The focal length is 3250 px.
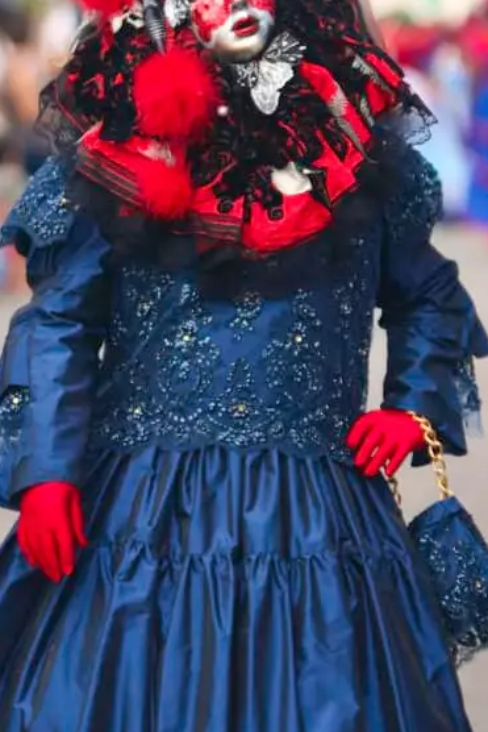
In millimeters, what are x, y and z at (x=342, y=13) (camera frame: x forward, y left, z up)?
(5028, -152, 543)

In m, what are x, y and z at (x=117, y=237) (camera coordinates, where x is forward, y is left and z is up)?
(4.99, 0.19, 0.20)

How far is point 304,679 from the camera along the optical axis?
188 inches

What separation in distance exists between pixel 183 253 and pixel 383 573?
0.58 metres

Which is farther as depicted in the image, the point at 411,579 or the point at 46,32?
the point at 46,32

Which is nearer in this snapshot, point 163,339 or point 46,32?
point 163,339

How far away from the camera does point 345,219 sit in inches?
199

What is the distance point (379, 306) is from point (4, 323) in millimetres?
12981

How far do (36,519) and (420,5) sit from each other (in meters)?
72.1

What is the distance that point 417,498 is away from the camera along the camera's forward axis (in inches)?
448

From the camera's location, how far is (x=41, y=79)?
22049 mm

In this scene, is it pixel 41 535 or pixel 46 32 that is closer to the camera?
pixel 41 535

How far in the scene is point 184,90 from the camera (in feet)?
15.9

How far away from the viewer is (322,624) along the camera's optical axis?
15.8ft

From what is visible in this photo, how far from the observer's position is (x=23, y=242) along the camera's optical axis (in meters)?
5.11

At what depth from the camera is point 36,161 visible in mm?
21903

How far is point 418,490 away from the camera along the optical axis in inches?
459

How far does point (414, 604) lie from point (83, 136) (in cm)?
89

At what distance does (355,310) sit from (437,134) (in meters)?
21.8

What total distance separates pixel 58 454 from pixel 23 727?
42 centimetres

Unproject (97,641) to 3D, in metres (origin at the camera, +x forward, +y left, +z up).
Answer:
(4.82, 0.22, -0.41)
